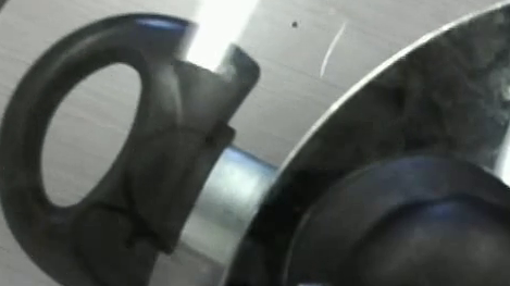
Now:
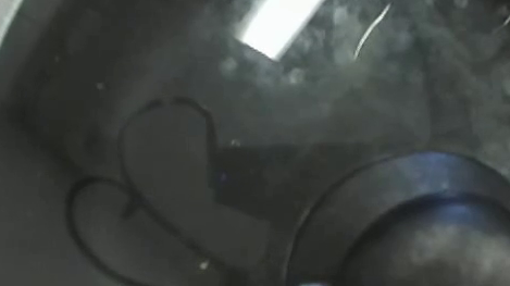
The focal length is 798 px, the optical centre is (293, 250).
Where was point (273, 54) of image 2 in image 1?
hidden
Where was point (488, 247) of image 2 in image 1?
moved
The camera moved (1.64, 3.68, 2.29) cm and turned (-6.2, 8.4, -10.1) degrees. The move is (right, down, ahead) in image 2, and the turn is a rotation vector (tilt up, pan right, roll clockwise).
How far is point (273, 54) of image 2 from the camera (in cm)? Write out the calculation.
Same point in image 1: hidden, so can't triangulate
Depth by eye ~ 20.5 cm
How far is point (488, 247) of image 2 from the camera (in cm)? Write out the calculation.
Same point in image 1: it moved, so can't triangulate
Depth by eye ~ 15.9 cm
